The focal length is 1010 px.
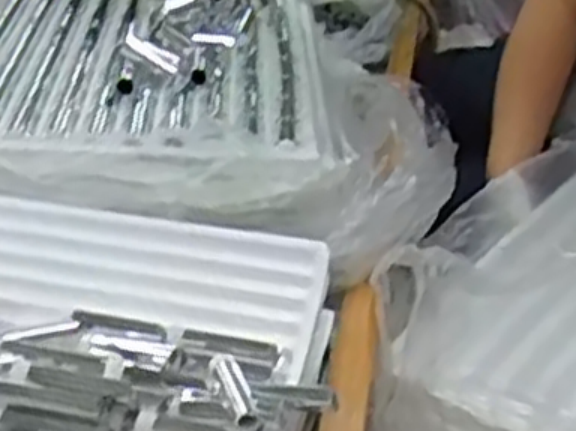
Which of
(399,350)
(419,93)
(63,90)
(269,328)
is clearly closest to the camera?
(269,328)

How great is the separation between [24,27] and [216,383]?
551 millimetres

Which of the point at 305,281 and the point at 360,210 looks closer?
the point at 305,281

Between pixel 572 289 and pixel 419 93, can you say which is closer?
pixel 572 289

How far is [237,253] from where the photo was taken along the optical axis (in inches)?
24.41

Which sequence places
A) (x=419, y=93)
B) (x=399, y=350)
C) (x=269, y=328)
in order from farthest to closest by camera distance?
1. (x=419, y=93)
2. (x=399, y=350)
3. (x=269, y=328)

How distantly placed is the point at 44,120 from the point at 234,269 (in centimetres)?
25.7

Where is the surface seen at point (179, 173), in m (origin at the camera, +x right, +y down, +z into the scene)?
(-0.079, -0.031, 0.743)

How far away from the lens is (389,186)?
2.627 feet

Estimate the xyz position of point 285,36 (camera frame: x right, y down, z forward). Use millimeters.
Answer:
(-2, -179, 1014)

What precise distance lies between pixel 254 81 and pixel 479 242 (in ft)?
0.859

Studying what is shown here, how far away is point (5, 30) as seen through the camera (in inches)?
37.63

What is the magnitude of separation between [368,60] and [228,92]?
1.410 ft

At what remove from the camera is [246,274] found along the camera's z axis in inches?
24.08

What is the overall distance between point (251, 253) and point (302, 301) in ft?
0.163

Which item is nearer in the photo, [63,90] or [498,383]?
[498,383]

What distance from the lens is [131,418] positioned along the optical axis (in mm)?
517

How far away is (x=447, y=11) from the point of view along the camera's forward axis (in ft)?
6.395

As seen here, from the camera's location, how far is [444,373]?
758 millimetres

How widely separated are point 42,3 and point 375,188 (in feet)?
1.453

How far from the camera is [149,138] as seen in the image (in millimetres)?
769

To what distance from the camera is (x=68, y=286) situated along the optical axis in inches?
24.23

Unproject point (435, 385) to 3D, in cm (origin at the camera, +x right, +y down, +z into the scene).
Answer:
(11.0, 12.6, 74.8)
